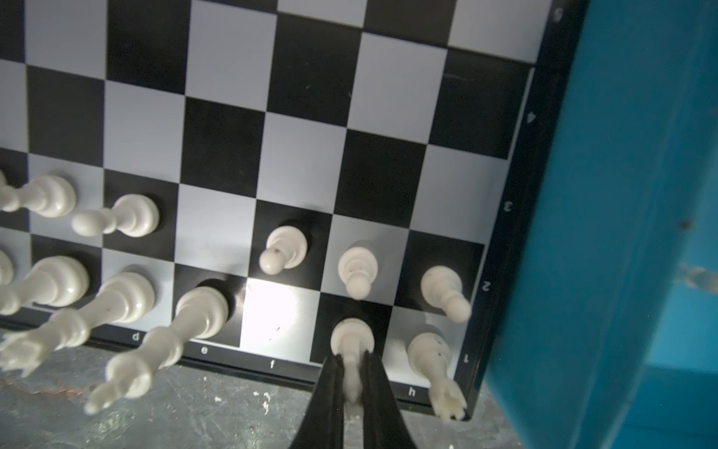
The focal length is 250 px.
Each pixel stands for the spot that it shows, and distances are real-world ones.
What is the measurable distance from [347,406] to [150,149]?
11.5 cm

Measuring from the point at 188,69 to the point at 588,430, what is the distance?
17.0 centimetres

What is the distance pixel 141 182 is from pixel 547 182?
0.530ft

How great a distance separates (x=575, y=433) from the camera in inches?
2.88

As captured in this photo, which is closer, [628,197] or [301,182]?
[628,197]

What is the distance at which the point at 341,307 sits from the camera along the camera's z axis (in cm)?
10.7

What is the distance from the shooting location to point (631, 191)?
0.220 feet

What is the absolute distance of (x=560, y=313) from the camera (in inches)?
3.29

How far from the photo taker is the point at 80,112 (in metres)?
0.099

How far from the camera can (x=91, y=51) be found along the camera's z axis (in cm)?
9.6

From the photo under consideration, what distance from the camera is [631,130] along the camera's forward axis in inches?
2.71

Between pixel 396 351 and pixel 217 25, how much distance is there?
0.140m

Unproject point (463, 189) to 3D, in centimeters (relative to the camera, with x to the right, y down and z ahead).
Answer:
(4.4, -1.3, 9.9)

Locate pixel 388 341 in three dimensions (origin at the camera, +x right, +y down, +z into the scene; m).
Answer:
(0.016, 0.048, 0.109)

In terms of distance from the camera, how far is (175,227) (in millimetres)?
104

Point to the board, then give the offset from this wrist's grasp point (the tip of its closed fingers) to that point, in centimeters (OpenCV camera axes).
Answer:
(221, 136), offset (-4.9, -8.2, 0.4)

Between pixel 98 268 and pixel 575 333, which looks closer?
pixel 575 333
